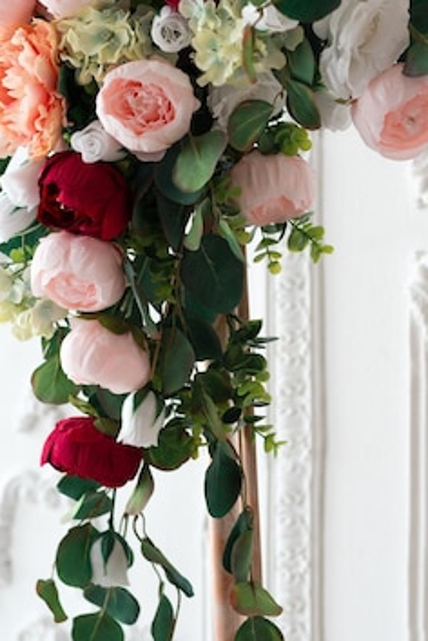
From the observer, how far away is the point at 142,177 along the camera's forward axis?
35.9 inches

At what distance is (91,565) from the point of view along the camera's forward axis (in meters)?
0.99

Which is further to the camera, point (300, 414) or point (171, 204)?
point (300, 414)

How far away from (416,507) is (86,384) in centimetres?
43

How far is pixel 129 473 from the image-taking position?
94 centimetres

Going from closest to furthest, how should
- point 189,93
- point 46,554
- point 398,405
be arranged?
point 189,93, point 398,405, point 46,554

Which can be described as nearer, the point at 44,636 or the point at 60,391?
the point at 60,391

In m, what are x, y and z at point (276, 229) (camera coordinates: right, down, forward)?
(0.05, -0.07, 0.97)

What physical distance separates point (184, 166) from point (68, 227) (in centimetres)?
10

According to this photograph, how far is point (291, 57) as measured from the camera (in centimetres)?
87

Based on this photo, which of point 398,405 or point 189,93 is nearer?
point 189,93

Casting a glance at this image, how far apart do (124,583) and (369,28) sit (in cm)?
47

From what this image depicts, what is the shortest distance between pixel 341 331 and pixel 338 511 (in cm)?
19

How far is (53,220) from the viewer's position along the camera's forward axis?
0.90 meters

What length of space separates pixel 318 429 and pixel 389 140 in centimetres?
47

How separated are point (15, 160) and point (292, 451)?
0.46 metres

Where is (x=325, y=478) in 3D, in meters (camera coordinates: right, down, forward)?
(0.12, 0.16, 1.29)

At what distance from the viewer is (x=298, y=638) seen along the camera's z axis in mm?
1293

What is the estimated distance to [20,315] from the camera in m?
0.98

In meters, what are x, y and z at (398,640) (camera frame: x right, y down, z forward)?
(0.18, 0.32, 1.24)

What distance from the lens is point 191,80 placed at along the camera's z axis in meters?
0.90

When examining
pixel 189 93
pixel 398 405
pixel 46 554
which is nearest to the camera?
pixel 189 93

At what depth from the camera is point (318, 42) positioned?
0.88 meters
